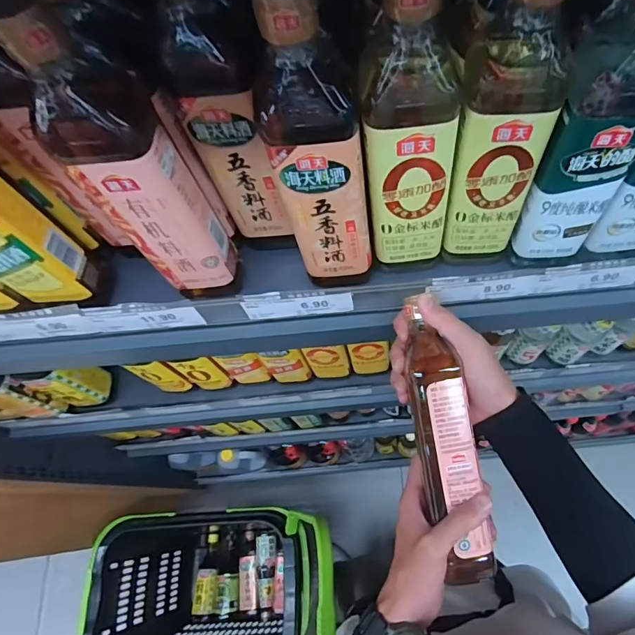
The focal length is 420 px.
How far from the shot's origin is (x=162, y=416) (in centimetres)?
72.0

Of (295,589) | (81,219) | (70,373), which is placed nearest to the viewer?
(81,219)

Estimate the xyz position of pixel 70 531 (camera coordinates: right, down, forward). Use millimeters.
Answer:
(-566, 509, 1046)

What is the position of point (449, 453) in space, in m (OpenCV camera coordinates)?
(0.108, 0.112, 0.321)

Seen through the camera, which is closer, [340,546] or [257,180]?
[257,180]

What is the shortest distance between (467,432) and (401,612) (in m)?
0.155

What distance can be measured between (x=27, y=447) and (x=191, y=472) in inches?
22.57

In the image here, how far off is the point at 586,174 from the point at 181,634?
1.451 metres

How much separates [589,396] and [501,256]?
0.688 meters

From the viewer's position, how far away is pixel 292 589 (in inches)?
36.26

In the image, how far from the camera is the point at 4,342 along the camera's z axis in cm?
46.2

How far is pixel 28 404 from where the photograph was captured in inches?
27.46

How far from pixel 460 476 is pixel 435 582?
0.278 feet

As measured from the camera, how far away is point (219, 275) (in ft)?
1.334

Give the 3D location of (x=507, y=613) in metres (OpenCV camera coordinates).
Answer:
(0.186, 0.292, 0.363)

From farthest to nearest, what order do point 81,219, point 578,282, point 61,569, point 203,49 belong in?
point 61,569
point 81,219
point 578,282
point 203,49

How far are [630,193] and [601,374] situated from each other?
444 mm

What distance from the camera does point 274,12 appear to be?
0.227 m

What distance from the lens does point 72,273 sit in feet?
1.336

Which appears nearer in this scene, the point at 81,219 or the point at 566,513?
the point at 566,513

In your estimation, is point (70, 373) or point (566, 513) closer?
point (566, 513)

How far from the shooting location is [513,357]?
647mm

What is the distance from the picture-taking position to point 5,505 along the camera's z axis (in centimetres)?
90.7
